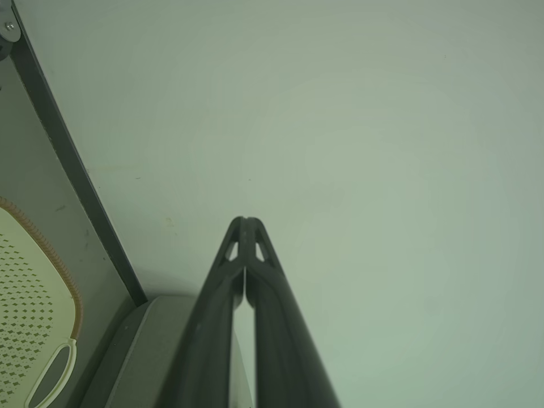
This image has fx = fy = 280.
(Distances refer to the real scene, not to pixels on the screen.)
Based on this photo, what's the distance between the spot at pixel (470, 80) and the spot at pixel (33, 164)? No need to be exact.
Straight line: 84 centimeters.
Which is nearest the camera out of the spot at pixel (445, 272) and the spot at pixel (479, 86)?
Looks like the spot at pixel (479, 86).
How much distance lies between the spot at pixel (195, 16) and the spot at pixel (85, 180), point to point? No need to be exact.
About 44 centimeters apart.
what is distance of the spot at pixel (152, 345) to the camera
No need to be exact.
65 centimeters or so.
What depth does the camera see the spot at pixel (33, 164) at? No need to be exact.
Approximately 51 centimeters.
